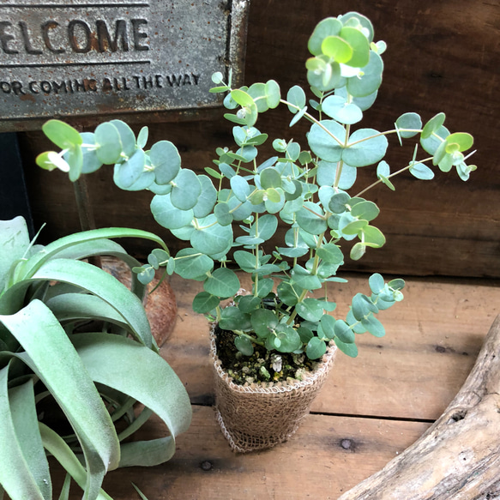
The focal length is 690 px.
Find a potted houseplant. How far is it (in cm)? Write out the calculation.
Position in the image: (254, 207)
Edges: (233, 448), (329, 19)
Span in the image = √((329 − 233)² + (448 − 19)²) = 440 px
Actual span ≈ 30.2 cm
Depth = focal length × actual span ÷ span in the image = 690 × 30.2 ÷ 440 = 47.4 cm
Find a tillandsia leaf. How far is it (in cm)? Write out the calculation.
Position in the image: (83, 239)
Edges: (23, 267), (152, 232)
Span in the image = √((152 − 23)² + (267 − 232)²) = 134 px
Actual span ≈ 9.8 cm
Depth = focal length × actual span ÷ span in the image = 690 × 9.8 ÷ 134 = 50.5 cm
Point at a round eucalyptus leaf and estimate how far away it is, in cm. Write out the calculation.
Position in the image: (367, 78)
Edges: (354, 96), (381, 57)
Span in the image = √((381 − 354)² + (96 − 57)²) = 47 px
Actual span ≈ 2.6 cm
Depth = focal length × actual span ÷ span in the image = 690 × 2.6 ÷ 47 = 38.2 cm
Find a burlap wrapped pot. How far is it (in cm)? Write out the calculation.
Position in the image: (263, 404)
Edges: (217, 416), (322, 385)
Span in the image = √((322 − 217)² + (416 − 385)²) = 109 px
Actual span ≈ 9.0 cm
Depth = focal length × actual span ÷ span in the image = 690 × 9.0 ÷ 109 = 57.0 cm
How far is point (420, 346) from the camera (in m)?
0.732
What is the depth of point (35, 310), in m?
0.462
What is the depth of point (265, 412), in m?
0.559
